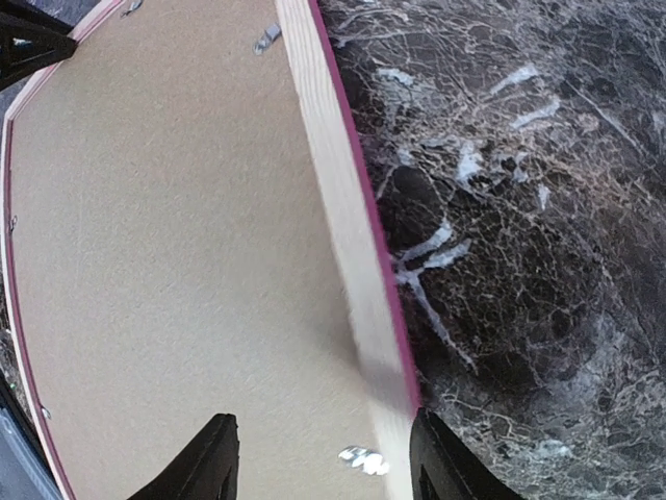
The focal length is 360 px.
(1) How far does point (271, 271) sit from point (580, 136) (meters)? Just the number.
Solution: 0.135
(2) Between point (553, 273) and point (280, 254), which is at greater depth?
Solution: point (280, 254)
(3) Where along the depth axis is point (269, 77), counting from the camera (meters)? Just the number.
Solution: 0.144
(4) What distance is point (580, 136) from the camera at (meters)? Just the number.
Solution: 0.106
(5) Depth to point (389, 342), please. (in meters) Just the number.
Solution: 0.124
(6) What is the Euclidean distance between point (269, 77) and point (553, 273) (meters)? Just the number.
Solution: 0.141
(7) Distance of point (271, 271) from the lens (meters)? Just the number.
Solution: 0.145
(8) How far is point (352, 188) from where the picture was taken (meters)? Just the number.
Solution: 0.128
